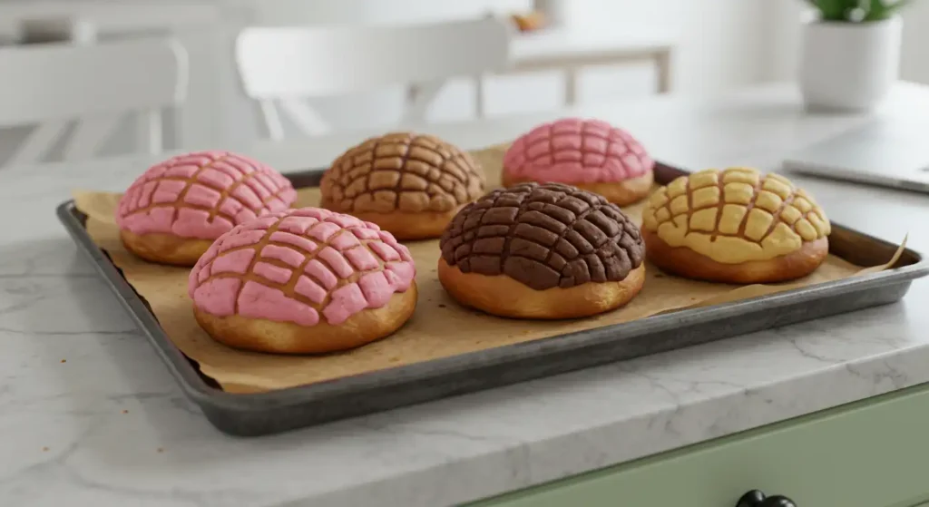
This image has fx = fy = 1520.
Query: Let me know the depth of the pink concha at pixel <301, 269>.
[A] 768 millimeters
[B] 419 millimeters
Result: A
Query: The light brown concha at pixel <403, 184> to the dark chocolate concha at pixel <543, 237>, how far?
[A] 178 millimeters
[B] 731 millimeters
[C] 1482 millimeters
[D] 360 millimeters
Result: A
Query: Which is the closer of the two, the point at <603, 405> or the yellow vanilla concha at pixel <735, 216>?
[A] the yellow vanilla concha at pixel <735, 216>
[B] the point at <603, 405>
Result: B
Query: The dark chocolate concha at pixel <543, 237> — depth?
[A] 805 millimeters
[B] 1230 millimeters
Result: A
